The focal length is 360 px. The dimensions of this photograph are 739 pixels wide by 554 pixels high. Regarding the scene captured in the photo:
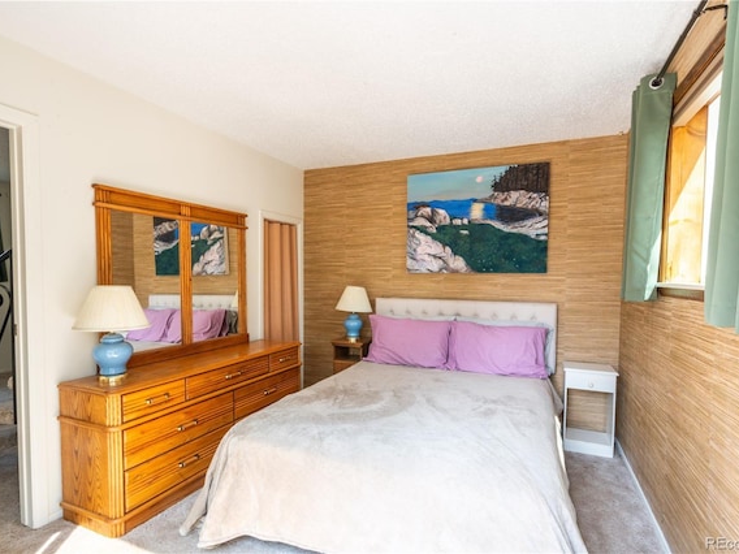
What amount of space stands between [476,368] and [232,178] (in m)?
2.79

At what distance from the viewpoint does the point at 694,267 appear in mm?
1856

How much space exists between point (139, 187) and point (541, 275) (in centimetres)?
341

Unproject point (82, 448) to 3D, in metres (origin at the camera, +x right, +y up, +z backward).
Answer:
(-1.61, -0.96, -2.03)

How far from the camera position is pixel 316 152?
3710mm

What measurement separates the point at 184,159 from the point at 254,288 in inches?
52.3

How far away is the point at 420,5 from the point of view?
1656 mm

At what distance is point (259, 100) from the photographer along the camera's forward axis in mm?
2588

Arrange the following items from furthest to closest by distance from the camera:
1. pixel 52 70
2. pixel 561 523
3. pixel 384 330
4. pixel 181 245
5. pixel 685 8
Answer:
pixel 384 330 → pixel 181 245 → pixel 52 70 → pixel 685 8 → pixel 561 523

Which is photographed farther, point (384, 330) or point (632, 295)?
point (384, 330)

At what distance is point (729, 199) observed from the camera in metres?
1.07

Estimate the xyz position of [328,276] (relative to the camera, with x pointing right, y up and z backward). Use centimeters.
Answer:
(-49, 1, -427)

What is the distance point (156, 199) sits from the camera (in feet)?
8.72

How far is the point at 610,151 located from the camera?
312 cm

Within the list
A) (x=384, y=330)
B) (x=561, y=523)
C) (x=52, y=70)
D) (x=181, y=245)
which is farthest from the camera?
(x=384, y=330)

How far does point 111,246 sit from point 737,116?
10.2 feet

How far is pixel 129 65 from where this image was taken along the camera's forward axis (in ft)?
7.10

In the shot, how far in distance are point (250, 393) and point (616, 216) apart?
3.45 m

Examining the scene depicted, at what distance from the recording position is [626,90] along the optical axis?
7.84 feet

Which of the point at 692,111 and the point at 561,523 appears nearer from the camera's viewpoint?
the point at 561,523

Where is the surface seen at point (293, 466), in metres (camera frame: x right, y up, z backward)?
(-0.36, -0.91, -1.72)

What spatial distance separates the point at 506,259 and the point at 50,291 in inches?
136

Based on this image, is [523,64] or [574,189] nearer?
[523,64]
